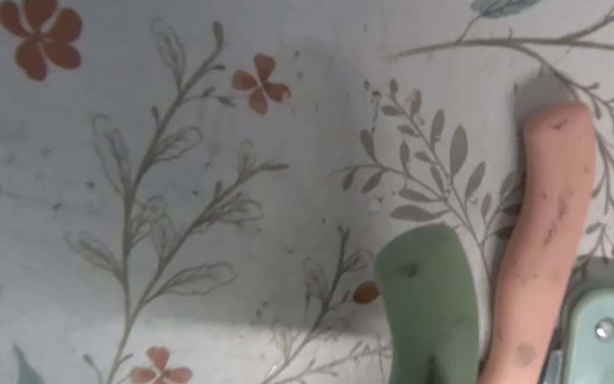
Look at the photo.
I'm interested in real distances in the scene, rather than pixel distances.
point column 186, row 333 distance from point column 119, row 84 - 0.059 meters
depth to point column 186, row 333 - 0.122 meters
camera range to point column 546, row 120 - 0.094 meters
